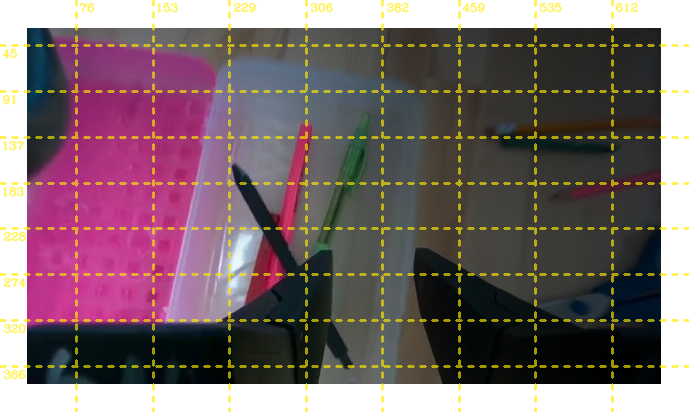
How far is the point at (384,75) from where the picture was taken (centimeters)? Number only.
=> 24.8
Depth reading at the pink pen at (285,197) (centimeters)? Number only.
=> 21.7
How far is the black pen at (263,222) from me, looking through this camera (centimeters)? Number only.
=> 21.2
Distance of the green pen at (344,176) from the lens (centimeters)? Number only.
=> 22.5
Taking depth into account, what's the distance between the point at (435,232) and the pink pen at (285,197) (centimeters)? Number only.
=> 10.8
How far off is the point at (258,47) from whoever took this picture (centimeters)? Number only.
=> 24.8
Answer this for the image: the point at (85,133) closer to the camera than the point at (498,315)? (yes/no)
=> No.
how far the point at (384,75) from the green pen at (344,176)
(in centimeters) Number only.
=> 9.0
